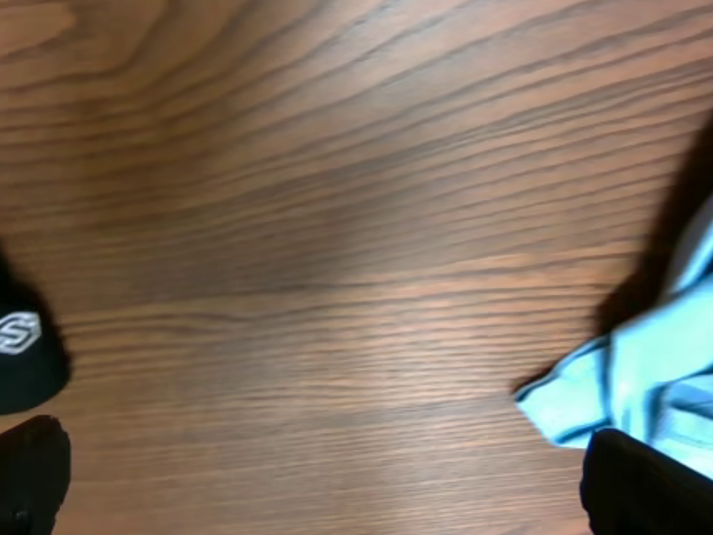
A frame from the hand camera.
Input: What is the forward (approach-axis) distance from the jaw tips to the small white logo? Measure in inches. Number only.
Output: 4.6
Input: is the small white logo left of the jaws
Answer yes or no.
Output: yes
